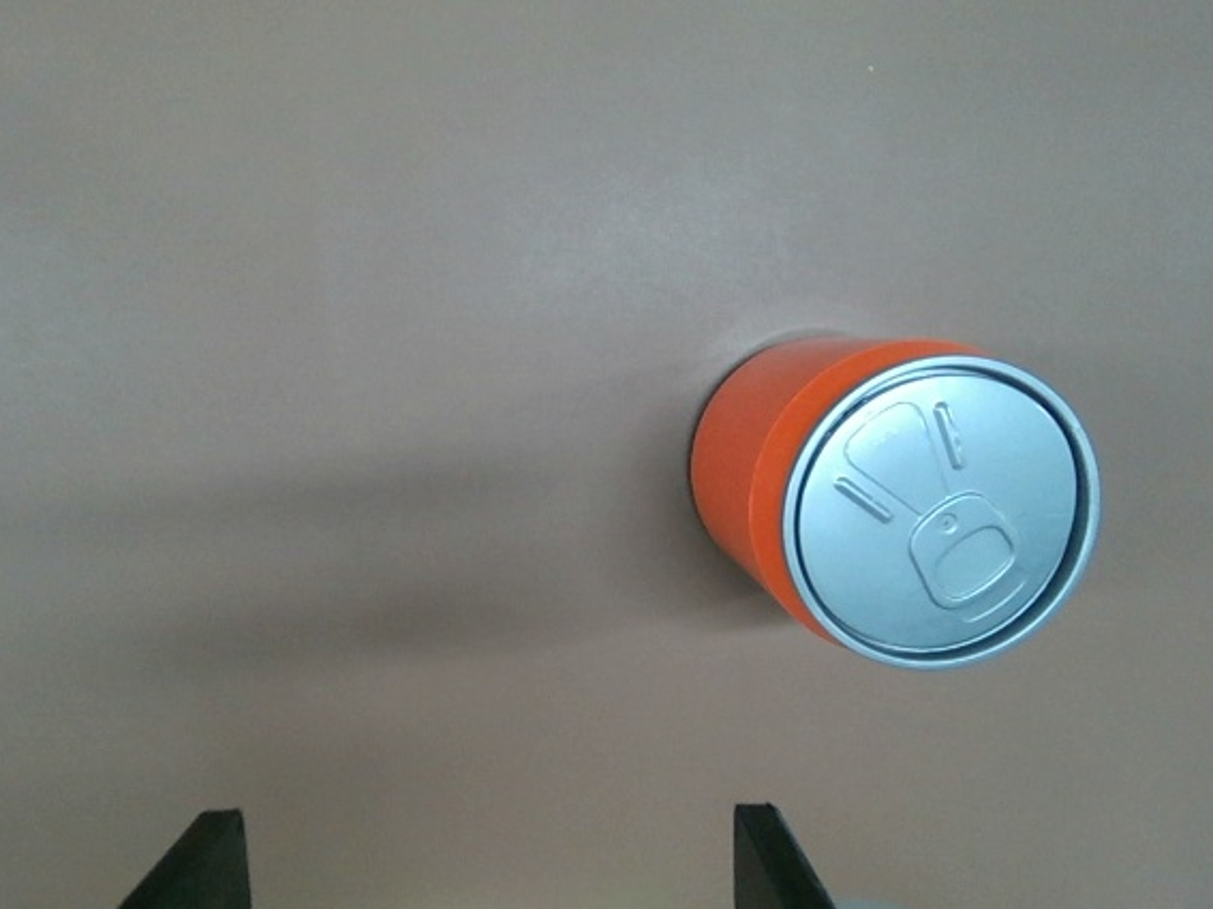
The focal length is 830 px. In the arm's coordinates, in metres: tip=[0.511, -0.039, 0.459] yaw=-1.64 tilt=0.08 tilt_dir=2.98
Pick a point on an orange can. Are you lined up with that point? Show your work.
Orange can: at (899, 486)
Where the gripper would land: (530, 474)
Gap right in the image: about 0.191 m
Gap up in the image: about 0.021 m
Image right, in the arm's axes = (cos(yaw), sin(yaw)) = (cos(-1.64), sin(-1.64)) = (-0.069, -0.998)
Image up, in the arm's axes = (-sin(yaw), cos(yaw)) = (0.998, -0.069)
Move = gap right * image right + gap up * image up = 0.191 * (-0.069, -0.998) + 0.021 * (0.998, -0.069) = (0.008, -0.192) m
Goal = tip + move = (0.511, -0.039) + (0.008, -0.192) = (0.519, -0.231) m
Length of the move = sqrt(0.008^2 + (-0.192)^2) = 0.192 m
Lined up (within 0.02 m)? 0.192 >= 0.02, so no
